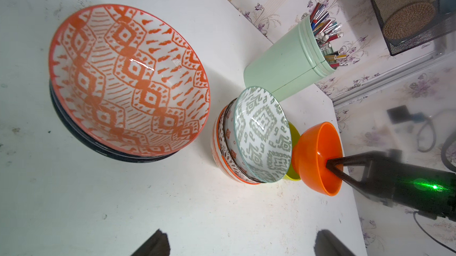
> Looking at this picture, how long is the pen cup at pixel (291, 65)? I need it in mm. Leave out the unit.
154
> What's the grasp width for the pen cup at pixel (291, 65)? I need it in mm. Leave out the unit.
95
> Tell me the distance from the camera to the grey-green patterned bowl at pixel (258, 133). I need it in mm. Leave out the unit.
268
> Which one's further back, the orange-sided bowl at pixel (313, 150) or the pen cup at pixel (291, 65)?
pen cup
